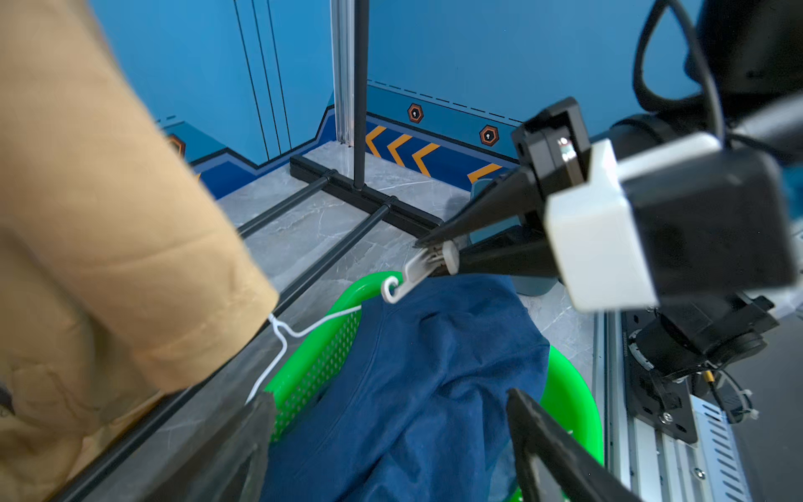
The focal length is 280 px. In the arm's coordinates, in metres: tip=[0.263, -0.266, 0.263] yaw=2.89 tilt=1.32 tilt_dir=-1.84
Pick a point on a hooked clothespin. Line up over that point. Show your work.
Hooked clothespin: pixel (420, 270)
Going straight down, the gripper lands at: (376, 496)
Offset right in the image ≈ 0.019 m
Offset up in the image ≈ 0.083 m
Image right, in the arm's axes = (cos(yaw), sin(yaw)) = (cos(2.89), sin(2.89)) = (-0.969, 0.249)
Image up, in the arm's axes = (-sin(yaw), cos(yaw)) = (-0.249, -0.969)
Move = offset right * image right + offset up * image up = 0.019 * (-0.969, 0.249) + 0.083 * (-0.249, -0.969) = (-0.039, -0.076) m
New position = tip + move = (0.263, -0.266) + (-0.039, -0.076) = (0.224, -0.342) m
Distance to move = sqrt((-0.039)^2 + (-0.076)^2) = 0.085 m
Lined up before moving (within 0.02 m)? 0.085 >= 0.02, so no
